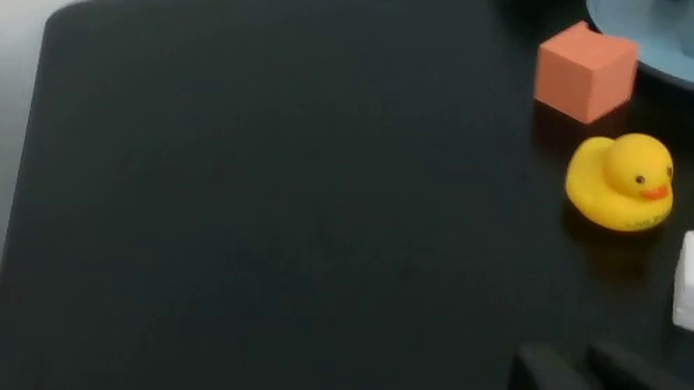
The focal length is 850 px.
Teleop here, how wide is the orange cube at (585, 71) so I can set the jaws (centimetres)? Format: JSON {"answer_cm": 6.2}
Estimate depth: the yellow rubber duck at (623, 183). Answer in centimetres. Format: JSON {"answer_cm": 41.8}
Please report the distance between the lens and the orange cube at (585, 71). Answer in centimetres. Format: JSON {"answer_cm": 48.3}
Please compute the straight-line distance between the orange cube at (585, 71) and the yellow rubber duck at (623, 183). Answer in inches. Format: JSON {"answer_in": 3.6}
